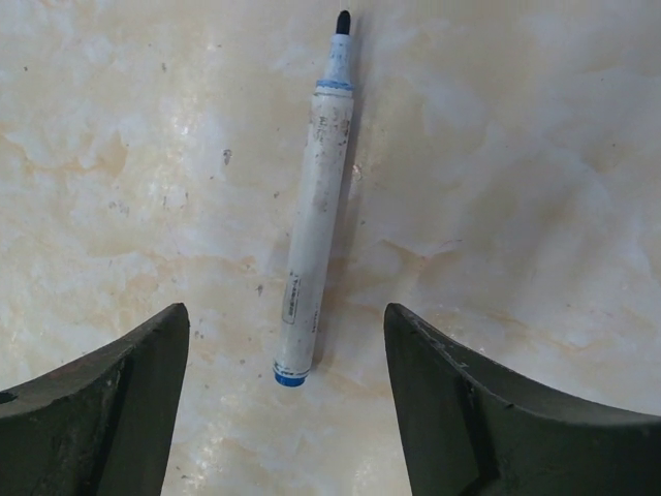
Operator: What's the depth to the point at (x=205, y=217) in cm? Roughly is fine. Format: JSON
Robot: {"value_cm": 19}
Operator: Need the camera-distance difference: the point at (x=95, y=213) minus the point at (x=245, y=61). (in cm) Roughly is fine. Format: JSON
Robot: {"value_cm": 4}
Operator: what is distance of the point at (x=660, y=328) to the camera
(in cm) Roughly is fine. Format: JSON
Robot: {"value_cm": 15}
Operator: Taking depth into account, what's the distance between the point at (x=660, y=328) and the point at (x=245, y=61) in cm? Roughly is fine. Format: JSON
Robot: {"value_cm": 17}
Operator: At what distance from the camera does the point at (x=216, y=371) appear in cm? Roughly is fine. Format: JSON
Robot: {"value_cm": 21}
Operator: Tell me how far into the scene the point at (x=537, y=245) sits, measured from the camera. (in cm) Roughly is fine. Format: JSON
Robot: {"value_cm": 16}
Operator: Is the point at (x=567, y=442) in excess of 2 cm from the lens? Format: JSON
Robot: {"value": true}
Operator: Between the point at (x=537, y=245) and the point at (x=567, y=442), what's the distance in cm? Roughly is fine. Format: JSON
Robot: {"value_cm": 11}
